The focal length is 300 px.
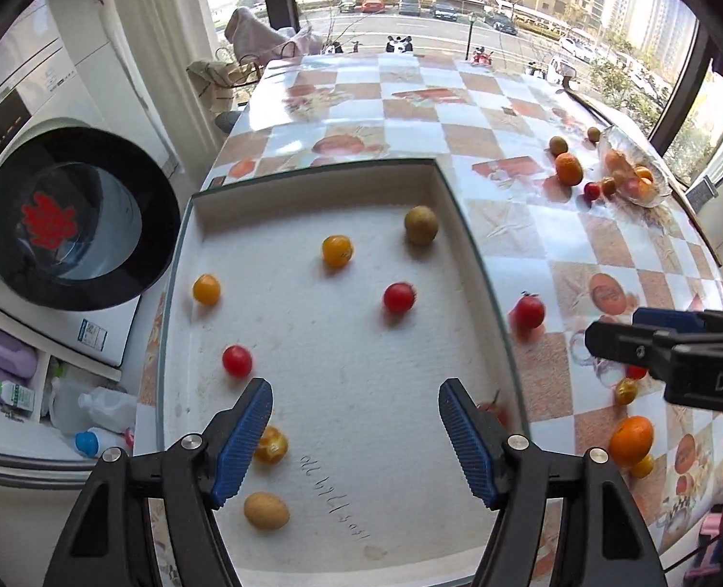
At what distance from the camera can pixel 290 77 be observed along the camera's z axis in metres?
0.38

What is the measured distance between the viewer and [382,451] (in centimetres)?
15.5

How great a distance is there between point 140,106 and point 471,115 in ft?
4.15

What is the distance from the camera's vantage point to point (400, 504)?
14.0cm

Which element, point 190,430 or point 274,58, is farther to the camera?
point 274,58

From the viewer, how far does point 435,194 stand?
0.23m

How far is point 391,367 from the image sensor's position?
0.18 metres

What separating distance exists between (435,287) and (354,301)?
0.06 meters

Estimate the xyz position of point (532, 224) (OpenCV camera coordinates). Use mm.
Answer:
(155, -64, 232)

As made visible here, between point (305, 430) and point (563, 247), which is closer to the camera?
point (305, 430)

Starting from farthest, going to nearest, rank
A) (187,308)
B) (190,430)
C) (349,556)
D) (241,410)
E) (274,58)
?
1. (274,58)
2. (187,308)
3. (190,430)
4. (349,556)
5. (241,410)

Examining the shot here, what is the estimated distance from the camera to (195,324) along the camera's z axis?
0.19 metres

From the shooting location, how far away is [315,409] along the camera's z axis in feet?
0.55

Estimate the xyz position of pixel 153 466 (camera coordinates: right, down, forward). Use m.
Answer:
(-0.060, 0.049, 0.059)

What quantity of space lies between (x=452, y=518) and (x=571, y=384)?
12.6 centimetres

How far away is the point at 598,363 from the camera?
17.4cm

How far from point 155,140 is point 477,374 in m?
1.45
